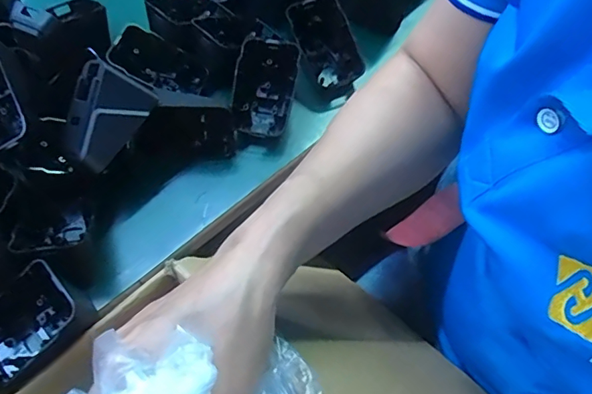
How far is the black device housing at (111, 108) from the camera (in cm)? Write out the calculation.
Edge pixels: (126, 74), (73, 158)
Actual span ≈ 6.3 cm
Apparent span = √((126 - 73)² + (158 - 74)²) = 99 px
Focal length ≈ 480 px
Depth = focal length × actual span / apparent span = 480 × 6.3 / 99 = 30.5 cm
